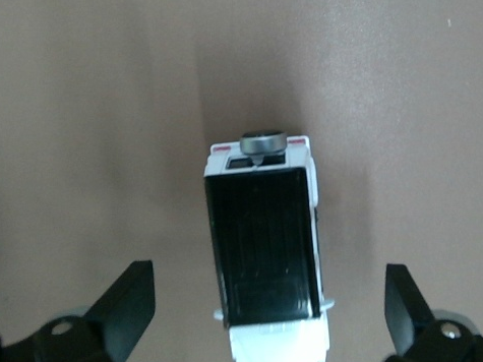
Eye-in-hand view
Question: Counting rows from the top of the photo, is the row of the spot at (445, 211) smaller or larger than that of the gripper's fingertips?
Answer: smaller

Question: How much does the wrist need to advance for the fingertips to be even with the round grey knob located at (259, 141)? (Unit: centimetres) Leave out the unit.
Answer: 1.9

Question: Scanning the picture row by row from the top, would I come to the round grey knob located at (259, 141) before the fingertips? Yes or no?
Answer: yes

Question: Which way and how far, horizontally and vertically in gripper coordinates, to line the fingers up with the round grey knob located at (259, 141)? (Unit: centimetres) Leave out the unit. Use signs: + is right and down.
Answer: (-0.7, -5.3)

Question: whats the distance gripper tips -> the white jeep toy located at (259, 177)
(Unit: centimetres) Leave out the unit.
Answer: 4.1

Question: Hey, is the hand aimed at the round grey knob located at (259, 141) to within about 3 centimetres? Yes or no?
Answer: no

